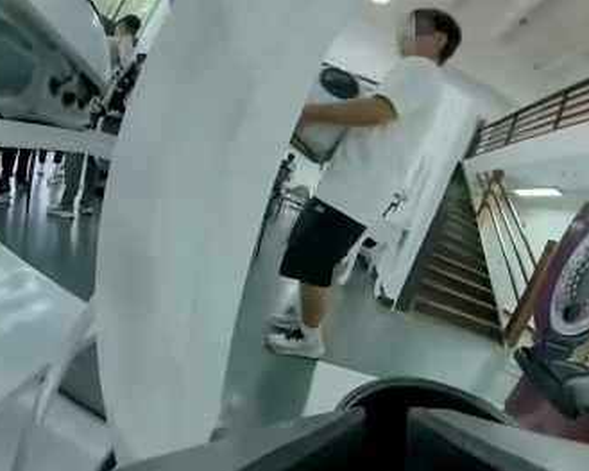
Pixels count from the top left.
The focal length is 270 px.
1. In this image, is the point at x=514, y=328 over 4 meters away from the camera? Yes or no?
no
2. In this image, is the point at x=341, y=208 over 0.59 meters away from the camera? Yes or no?
yes
3. In this image, is the point at x=559, y=70 over 2 meters away from the camera? Yes or no?
yes
4. In this image, is the point at x=349, y=59 over 2 meters away from the camera? Yes or no?
yes
5. In this image, is the point at x=439, y=203 over 1 meter away from the camera? Yes or no?
yes
6. In this image, is the point at x=471, y=312 over 4 meters away from the camera? Yes or no?
no
7. does the point at x=160, y=253 sit further than 0.7 meters away from the lens
Yes or no?
no
8. In the actual world, the point at x=514, y=328 is how far from the point at x=439, y=203 in meters?
1.63 meters
